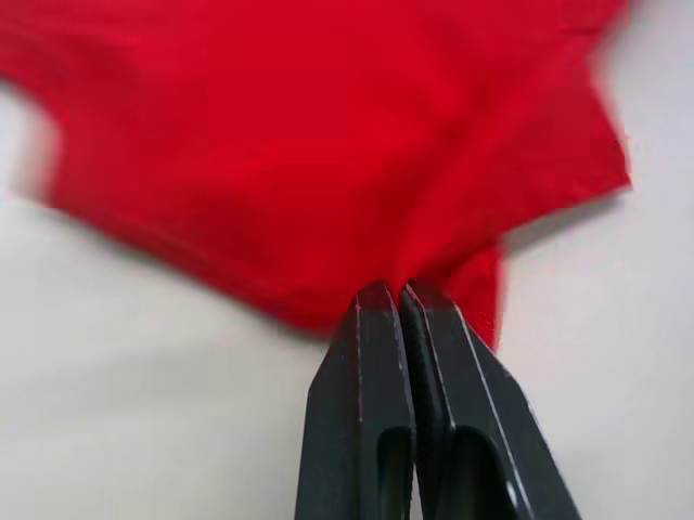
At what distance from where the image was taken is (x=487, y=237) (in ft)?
0.353

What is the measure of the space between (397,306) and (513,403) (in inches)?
1.29

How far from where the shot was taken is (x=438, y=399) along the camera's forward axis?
0.199 feet

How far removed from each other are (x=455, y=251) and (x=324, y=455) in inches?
2.38

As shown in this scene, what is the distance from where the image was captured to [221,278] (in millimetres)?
108

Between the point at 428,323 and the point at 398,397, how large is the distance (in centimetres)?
1.5

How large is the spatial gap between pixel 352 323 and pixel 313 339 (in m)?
0.032

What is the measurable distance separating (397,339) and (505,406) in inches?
0.73

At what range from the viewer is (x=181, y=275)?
0.111 metres

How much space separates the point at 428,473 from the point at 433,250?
1.92 inches

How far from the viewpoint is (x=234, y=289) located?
10.8 centimetres

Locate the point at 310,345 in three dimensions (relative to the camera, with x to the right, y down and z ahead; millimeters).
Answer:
(-9, 21, 102)

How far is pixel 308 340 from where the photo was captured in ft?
0.335

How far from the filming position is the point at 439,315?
0.072 m

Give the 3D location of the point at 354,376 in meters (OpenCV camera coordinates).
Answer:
(0.001, 0.017, 0.063)

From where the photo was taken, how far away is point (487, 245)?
0.355 ft

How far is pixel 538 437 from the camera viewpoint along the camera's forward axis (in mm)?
57

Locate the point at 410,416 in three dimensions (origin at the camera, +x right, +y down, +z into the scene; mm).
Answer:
(9, 21, 58)
